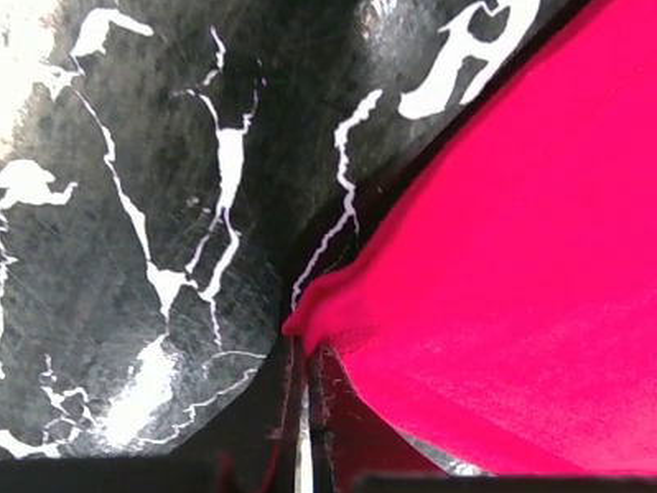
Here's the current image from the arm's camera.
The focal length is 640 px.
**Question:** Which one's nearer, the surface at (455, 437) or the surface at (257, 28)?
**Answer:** The surface at (257, 28)

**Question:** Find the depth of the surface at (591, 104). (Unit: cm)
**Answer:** About 12.3 centimeters

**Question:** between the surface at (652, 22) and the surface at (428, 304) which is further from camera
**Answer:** The surface at (428, 304)

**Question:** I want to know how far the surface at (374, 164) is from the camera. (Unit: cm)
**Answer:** About 12.7 centimeters

